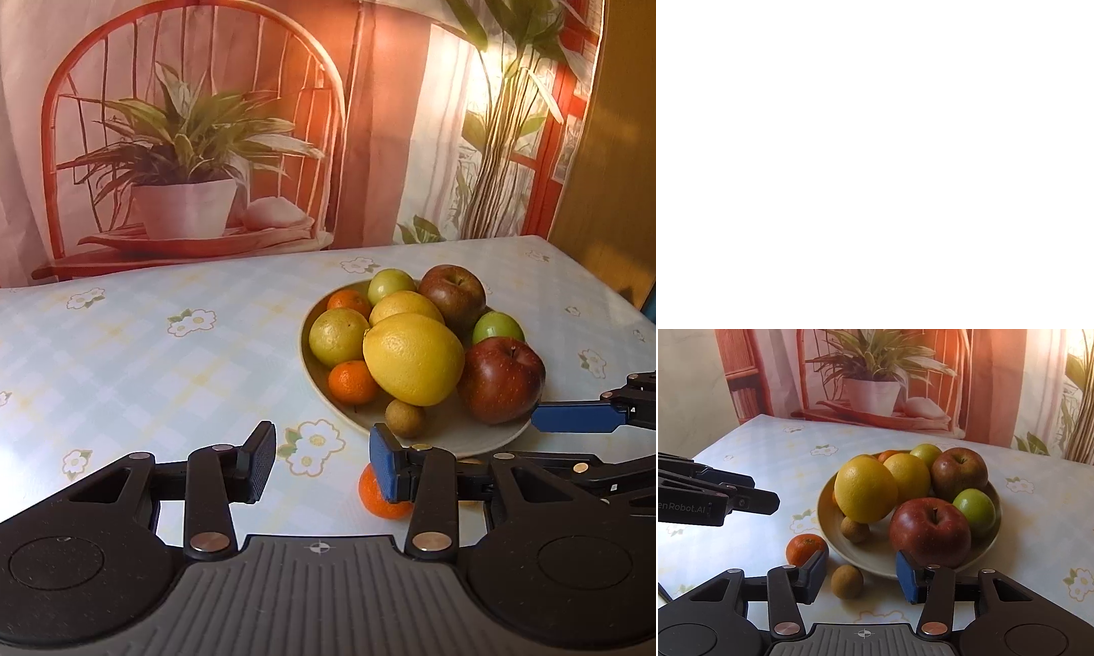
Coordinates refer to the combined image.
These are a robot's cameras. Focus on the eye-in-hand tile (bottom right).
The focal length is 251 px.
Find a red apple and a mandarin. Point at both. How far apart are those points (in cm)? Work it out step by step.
Red apple: pixel (930, 530), depth ≈ 17.5 cm
Mandarin: pixel (804, 547), depth ≈ 21.0 cm
Difference across the image ≈ 10.1 cm
Depth difference = 21.0 - 17.5 = 3.5 cm
Straight-line distance = sqrt(difference across the image^2 + depth difference^2) = sqrt(10.1^2 + 3.5^2) = 10.7 cm
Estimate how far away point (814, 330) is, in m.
0.480
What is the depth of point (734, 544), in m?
0.259
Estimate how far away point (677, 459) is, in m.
0.177
